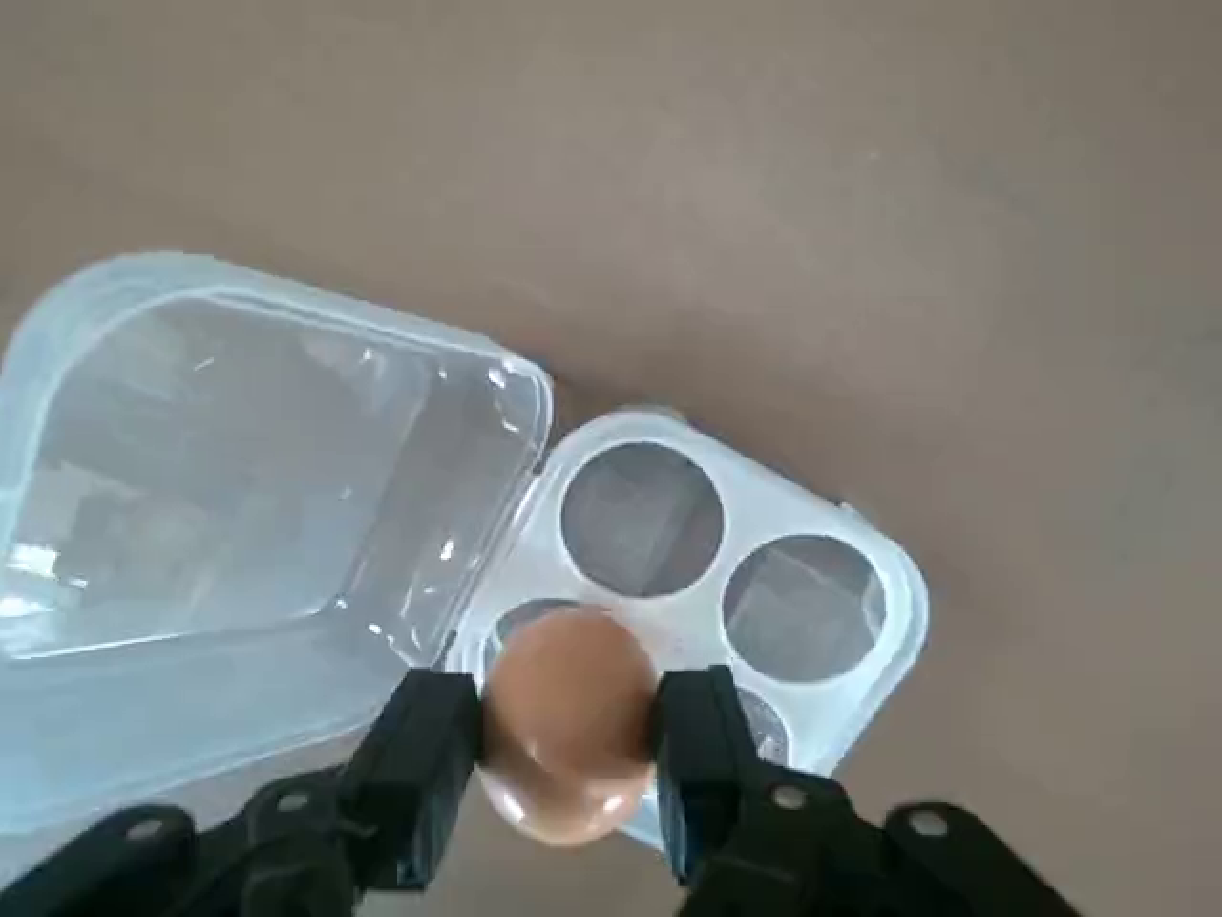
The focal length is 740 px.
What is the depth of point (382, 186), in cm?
20.2
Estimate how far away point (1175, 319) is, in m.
0.19
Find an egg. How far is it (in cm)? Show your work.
Location: (564, 740)
Edge pixels: (569, 606), (569, 847)
Apparent size = 847 - 606 = 241 px
Physical size ≈ 4.4 cm
Distance = focal length × physical size / apparent size = 740 × 4.4 / 241 = 13.5 cm
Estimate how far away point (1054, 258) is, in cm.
19.1
